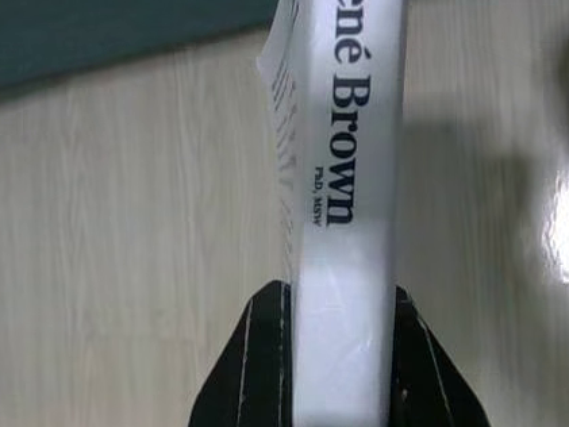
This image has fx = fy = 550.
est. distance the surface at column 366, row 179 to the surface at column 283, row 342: 27 mm
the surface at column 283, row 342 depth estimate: 78 mm
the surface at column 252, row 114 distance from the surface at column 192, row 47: 99 mm
